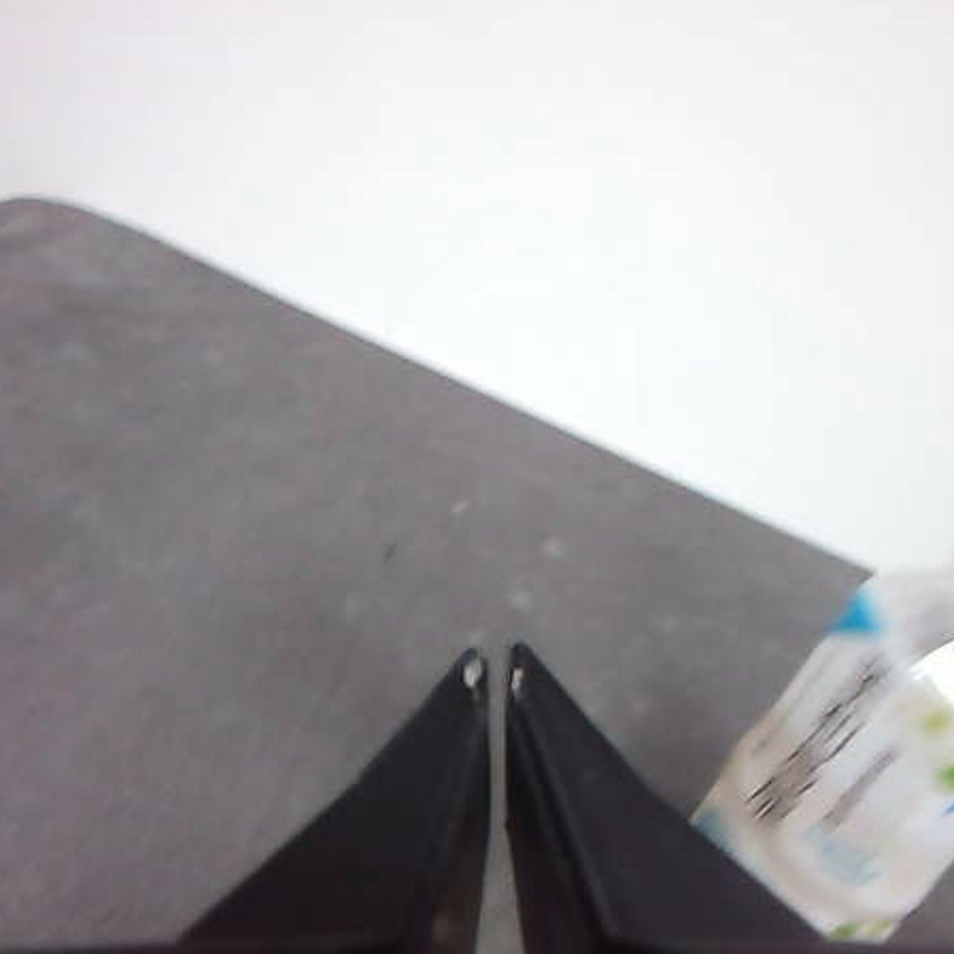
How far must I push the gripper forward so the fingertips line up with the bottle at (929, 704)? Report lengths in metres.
0.10 m.
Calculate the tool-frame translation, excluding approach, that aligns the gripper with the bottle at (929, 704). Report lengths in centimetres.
11 cm right; 8 cm down.
